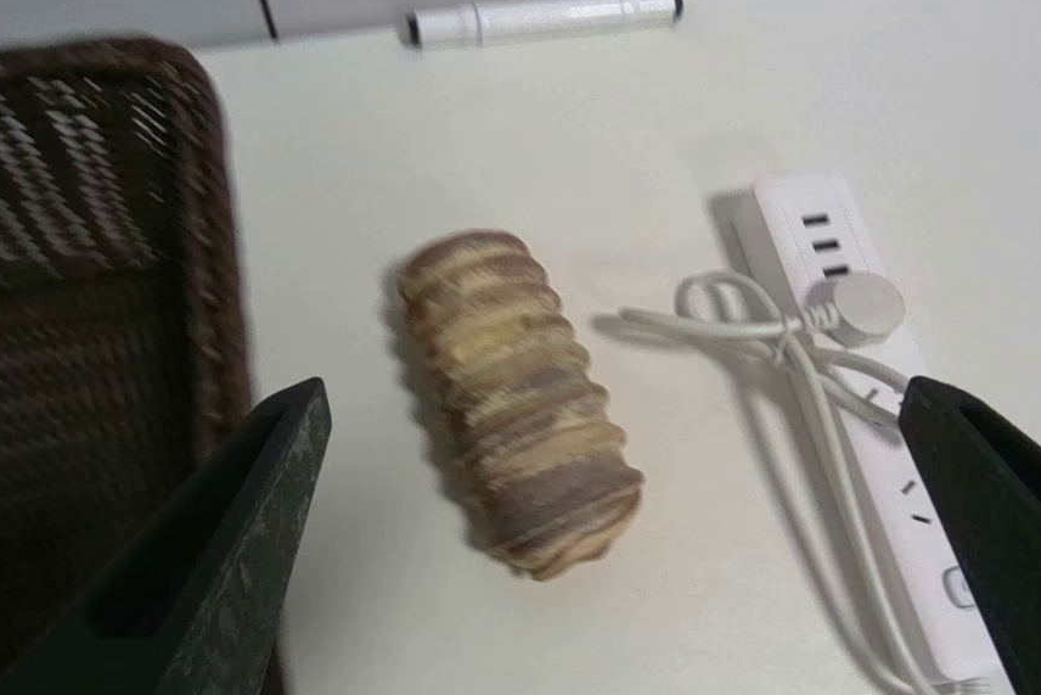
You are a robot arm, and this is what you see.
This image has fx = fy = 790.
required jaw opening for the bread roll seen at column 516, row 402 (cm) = 8
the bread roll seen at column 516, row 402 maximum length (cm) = 15
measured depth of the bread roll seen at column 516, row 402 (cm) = 31
